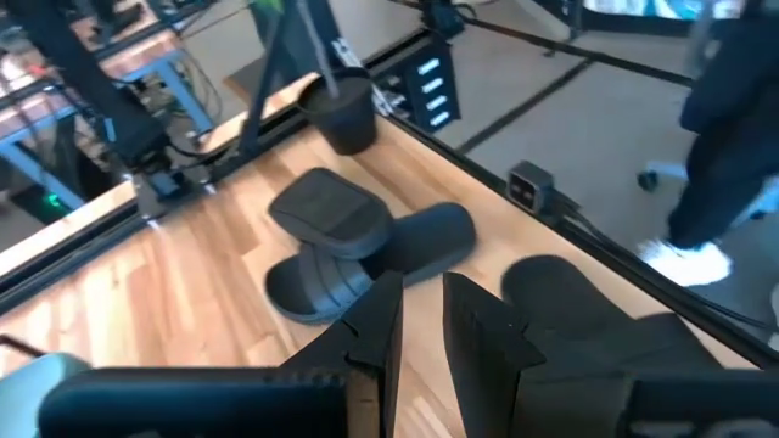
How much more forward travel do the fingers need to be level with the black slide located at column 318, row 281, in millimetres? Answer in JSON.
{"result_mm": 283}
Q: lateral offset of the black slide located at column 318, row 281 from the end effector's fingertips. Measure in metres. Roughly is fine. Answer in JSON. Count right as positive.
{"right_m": -0.09}
